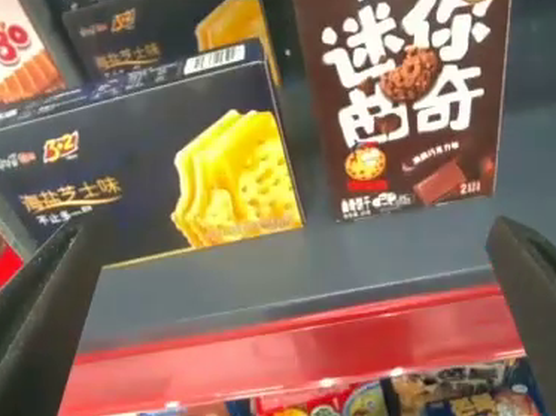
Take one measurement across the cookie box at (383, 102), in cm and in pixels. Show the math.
Physical span ≈ 9.2 cm
Edge pixels: (313, 102), (501, 102)
Apparent span = 501 - 313 = 188 px
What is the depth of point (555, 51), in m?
0.37
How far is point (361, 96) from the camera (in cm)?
23.2
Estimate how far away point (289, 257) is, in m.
0.28
